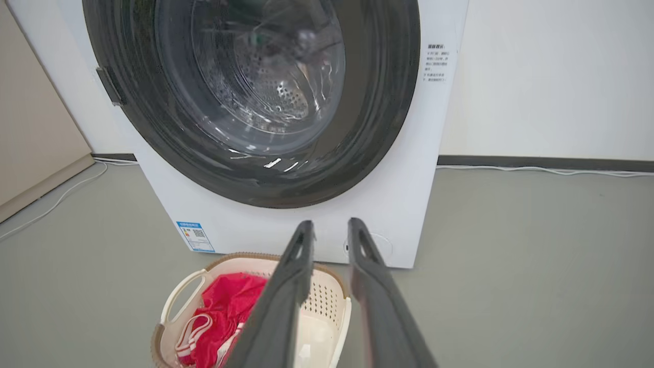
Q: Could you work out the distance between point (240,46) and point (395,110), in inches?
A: 10.4 inches.
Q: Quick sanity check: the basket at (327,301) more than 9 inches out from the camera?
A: Yep.
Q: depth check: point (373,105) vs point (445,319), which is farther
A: Point (445,319).
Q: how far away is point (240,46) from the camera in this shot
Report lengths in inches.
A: 15.6 inches.
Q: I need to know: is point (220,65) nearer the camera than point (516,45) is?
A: Yep.
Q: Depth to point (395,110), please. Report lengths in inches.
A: 13.4 inches.
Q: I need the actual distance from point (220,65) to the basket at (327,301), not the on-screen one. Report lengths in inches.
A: 18.5 inches.
